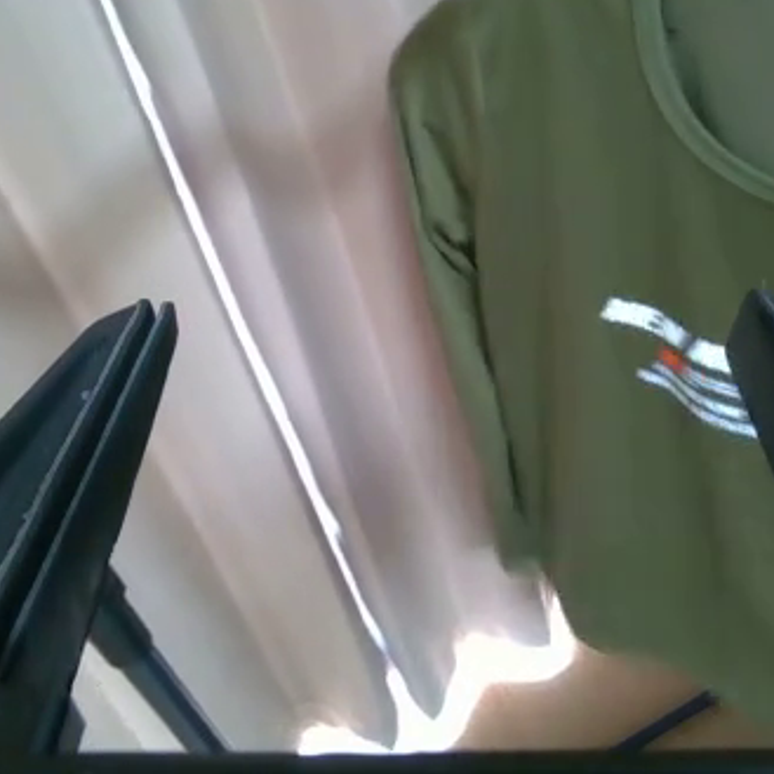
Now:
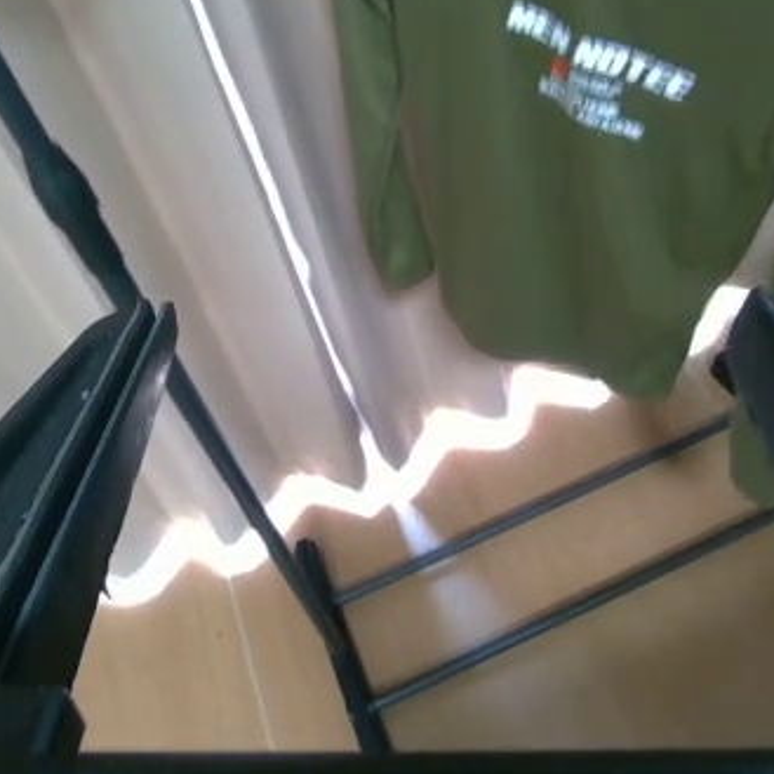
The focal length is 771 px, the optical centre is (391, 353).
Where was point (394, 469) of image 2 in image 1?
[429, 717]
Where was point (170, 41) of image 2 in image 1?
[190, 310]
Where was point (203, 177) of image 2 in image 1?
[221, 442]
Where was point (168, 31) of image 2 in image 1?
[187, 301]
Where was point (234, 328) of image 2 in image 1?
[250, 589]
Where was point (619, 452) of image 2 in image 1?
[676, 678]
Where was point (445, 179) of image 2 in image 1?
[514, 465]
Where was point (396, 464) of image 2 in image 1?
[431, 711]
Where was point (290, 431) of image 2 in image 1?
[310, 685]
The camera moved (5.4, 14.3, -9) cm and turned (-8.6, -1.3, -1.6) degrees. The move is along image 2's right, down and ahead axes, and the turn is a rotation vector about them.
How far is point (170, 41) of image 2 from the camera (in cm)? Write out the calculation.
In image 1: (190, 310)
Lens distortion: small
Corrected for the turn = (190, 310) rotated by (8.6, 1.3, 1.6) degrees = (208, 187)
Shift in y = 187 - 41 = 146 px
Pixels from centre = 187 - 353 = -166 px
Depth = (focal length × move down - pixels from centre × move ahead) / shift = (771 × 14.3 - (-166) × (-9)) / 146 = (11025.3 - 1494) / 146 = 9531.3 / 146 = 65.3 cm
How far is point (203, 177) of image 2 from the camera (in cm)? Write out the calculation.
In image 1: (221, 442)
Lens distortion: small
Corrected for the turn = (221, 442) rotated by (8.6, 1.3, 1.6) degrees = (239, 321)
Shift in y = 321 - 177 = 144 px
Pixels from centre = 321 - 353 = -32 px
Depth = (focal length × move down - pixels from centre × move ahead) / shift = (771 × 14.3 - (-32) × (-9)) / 144 = (11025.3 - 288) / 144 = 10737.3 / 144 = 74.6 cm
